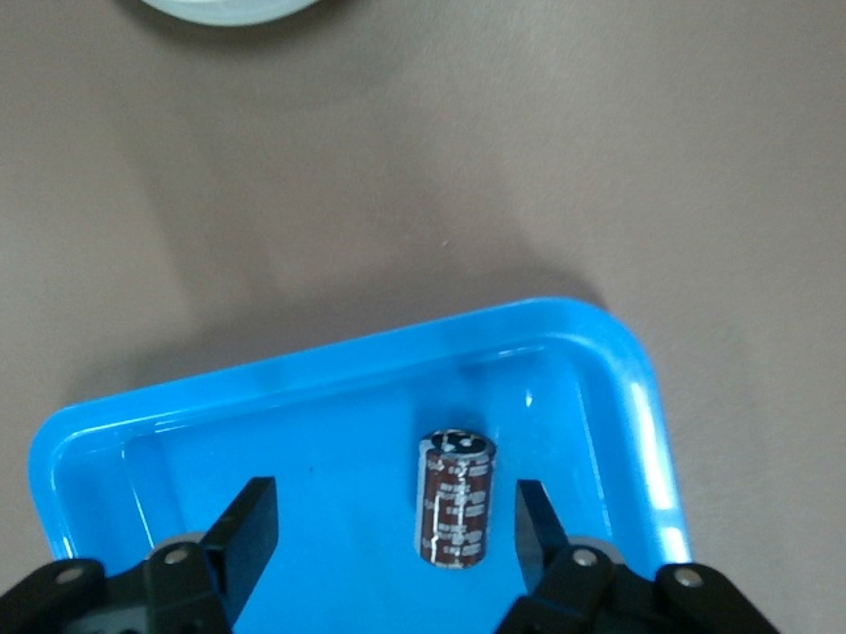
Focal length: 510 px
Which way to the dark brown cylindrical capacitor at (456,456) from the tool tip, left or right? Use a full sentence.
The dark brown cylindrical capacitor lies to the gripper's right.
How far forward of the tool tip is the dark brown cylindrical capacitor, along the tool axis? Use a full sentence.
The forward offset of the dark brown cylindrical capacitor from the gripper's fingertips along the approach axis is 2.6 cm.
